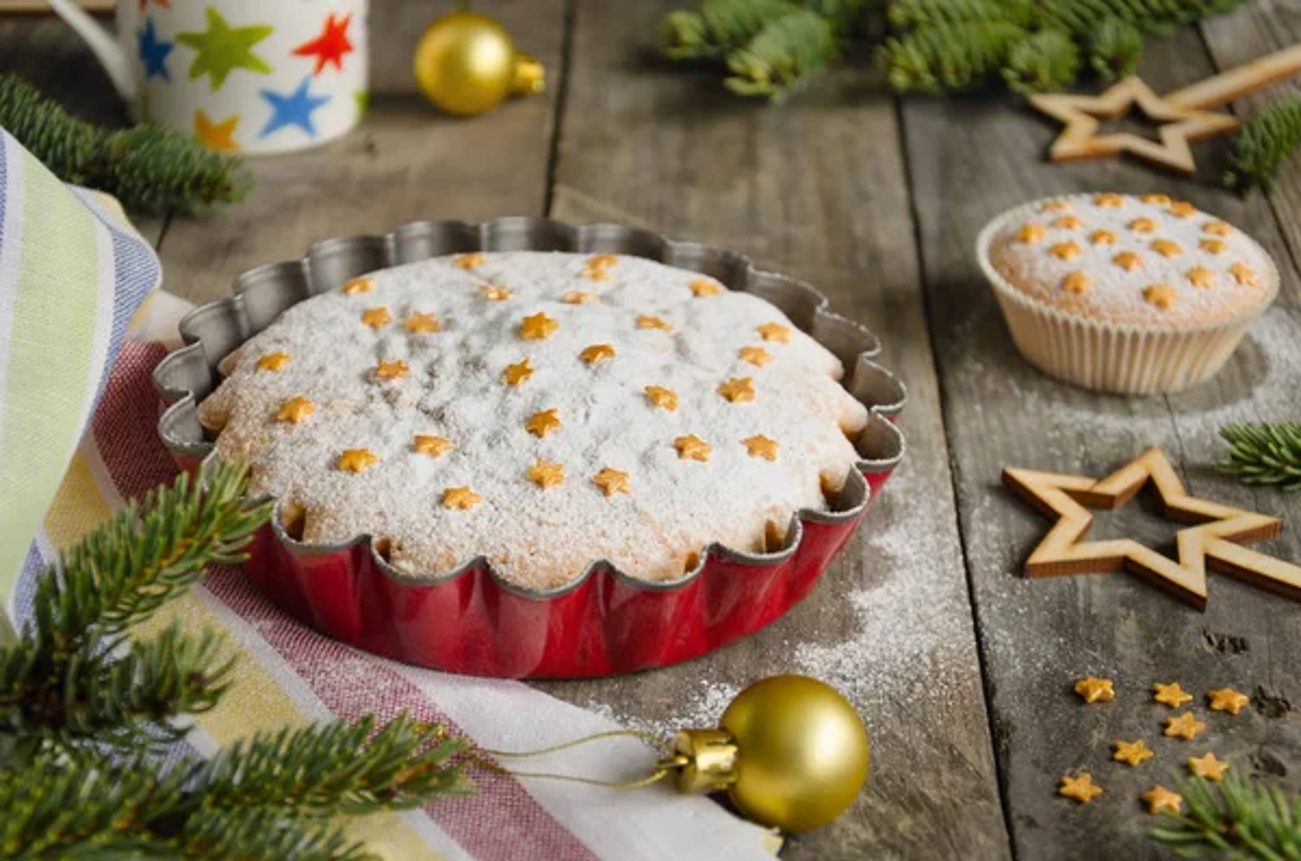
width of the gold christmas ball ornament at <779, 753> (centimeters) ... 3.8
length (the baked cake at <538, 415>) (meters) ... 0.190
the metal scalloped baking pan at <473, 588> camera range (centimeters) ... 61.3
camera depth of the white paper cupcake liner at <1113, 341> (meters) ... 0.762
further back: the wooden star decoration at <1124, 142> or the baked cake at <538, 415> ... wooden star decoration
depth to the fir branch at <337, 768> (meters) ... 0.533
